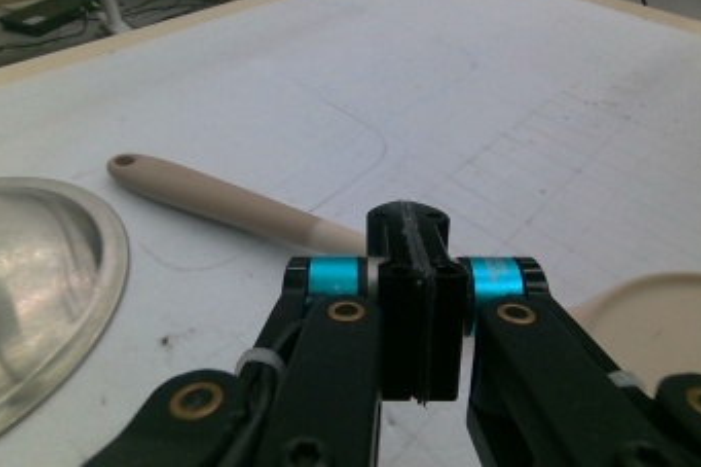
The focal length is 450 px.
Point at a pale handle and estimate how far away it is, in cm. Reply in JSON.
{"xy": [161, 180], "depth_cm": 21.4}
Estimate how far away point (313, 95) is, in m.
0.298
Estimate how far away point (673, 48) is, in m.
0.377
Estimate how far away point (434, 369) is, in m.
0.075
